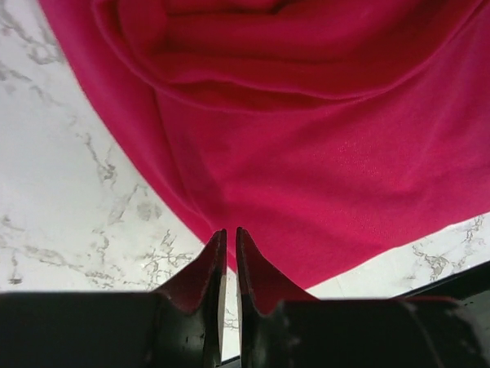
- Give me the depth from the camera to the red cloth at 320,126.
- It's 5.7 inches away.
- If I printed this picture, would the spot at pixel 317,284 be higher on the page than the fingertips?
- No.
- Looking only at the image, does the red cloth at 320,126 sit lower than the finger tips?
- No.
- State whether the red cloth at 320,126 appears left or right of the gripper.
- Hmm, right.
